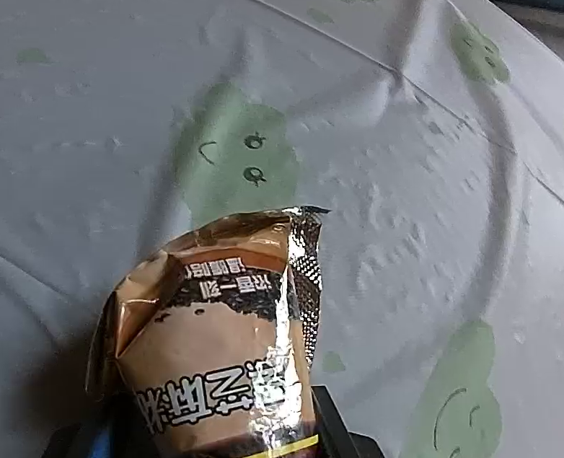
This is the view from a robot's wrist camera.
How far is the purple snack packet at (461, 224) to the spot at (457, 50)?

I don't see a purple snack packet.

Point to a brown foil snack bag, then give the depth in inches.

(226, 372), 3.4 inches

